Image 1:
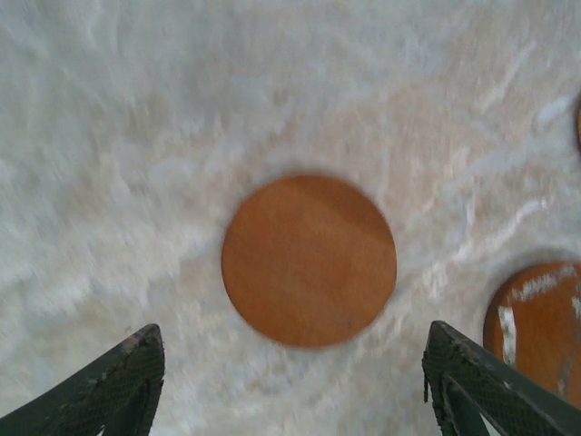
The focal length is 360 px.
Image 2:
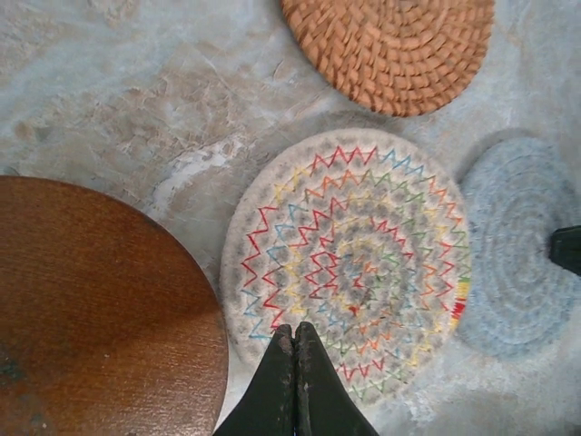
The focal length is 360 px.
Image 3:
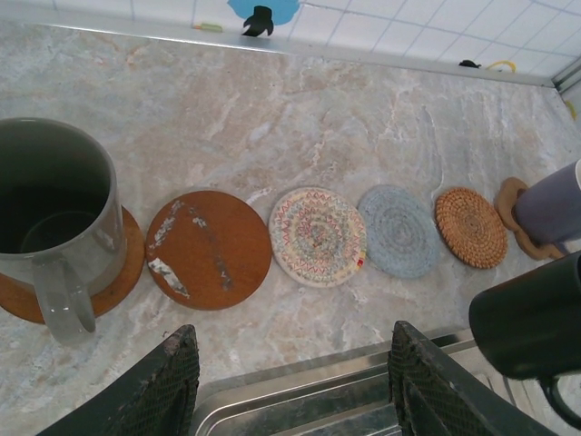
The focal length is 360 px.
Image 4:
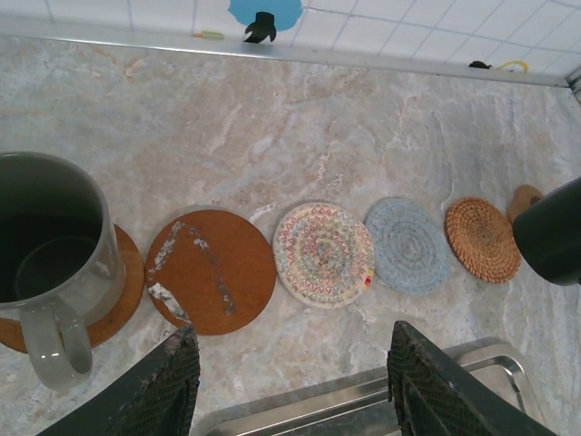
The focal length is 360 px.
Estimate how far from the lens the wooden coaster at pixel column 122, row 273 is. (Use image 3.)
The wooden coaster at pixel column 122, row 273 lies at roughly 281 millimeters from the camera.
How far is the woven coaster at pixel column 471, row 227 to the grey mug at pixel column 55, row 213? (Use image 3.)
The straight-line distance between the woven coaster at pixel column 471, row 227 and the grey mug at pixel column 55, row 213 is 436 millimeters.
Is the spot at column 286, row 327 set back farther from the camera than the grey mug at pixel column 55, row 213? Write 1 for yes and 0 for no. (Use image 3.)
1
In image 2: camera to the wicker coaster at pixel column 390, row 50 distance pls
The camera's distance to the wicker coaster at pixel column 390, row 50 comes out to 136 millimeters.
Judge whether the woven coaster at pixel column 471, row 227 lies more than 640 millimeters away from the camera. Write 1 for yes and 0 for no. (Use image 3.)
0
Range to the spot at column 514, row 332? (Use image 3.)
The z-distance from the camera to the spot at column 514, row 332 is 280 millimeters.
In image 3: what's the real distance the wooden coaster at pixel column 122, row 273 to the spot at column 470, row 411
As the crow flies, the wooden coaster at pixel column 122, row 273 to the spot at column 470, row 411 is 277 millimeters.
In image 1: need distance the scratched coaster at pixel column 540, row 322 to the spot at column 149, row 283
The vector from the scratched coaster at pixel column 540, row 322 to the spot at column 149, row 283 has a length of 252 millimeters.
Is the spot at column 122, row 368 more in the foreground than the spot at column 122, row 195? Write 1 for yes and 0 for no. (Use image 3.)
1
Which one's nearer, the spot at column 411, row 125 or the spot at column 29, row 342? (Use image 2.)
For the spot at column 411, row 125 versus the spot at column 29, row 342, closer to the camera is the spot at column 29, row 342.
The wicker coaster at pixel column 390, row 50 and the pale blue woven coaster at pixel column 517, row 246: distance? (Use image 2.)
In the real scene, the wicker coaster at pixel column 390, row 50 and the pale blue woven coaster at pixel column 517, row 246 are separated by 111 millimeters, point to point.
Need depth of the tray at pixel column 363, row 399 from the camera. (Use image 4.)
The camera is separated from the tray at pixel column 363, row 399 by 303 millimeters.
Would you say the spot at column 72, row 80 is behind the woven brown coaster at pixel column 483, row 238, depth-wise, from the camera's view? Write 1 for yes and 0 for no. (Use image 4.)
0
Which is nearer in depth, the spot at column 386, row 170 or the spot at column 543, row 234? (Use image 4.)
Comparing how far the spot at column 386, row 170 and the spot at column 543, row 234 are from the camera, the nearer is the spot at column 543, row 234.
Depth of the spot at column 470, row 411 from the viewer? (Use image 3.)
The range from the camera to the spot at column 470, row 411 is 55 millimeters.
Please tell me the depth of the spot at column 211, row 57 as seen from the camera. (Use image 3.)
Relative to the camera, the spot at column 211, row 57 sits at a depth of 415 millimeters.
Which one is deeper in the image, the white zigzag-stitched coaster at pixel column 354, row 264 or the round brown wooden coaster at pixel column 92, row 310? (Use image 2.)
Of the round brown wooden coaster at pixel column 92, row 310 and the white zigzag-stitched coaster at pixel column 354, row 264, the one sitting further away is the white zigzag-stitched coaster.
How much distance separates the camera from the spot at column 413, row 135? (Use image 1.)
The distance from the camera to the spot at column 413, row 135 is 252 millimeters.
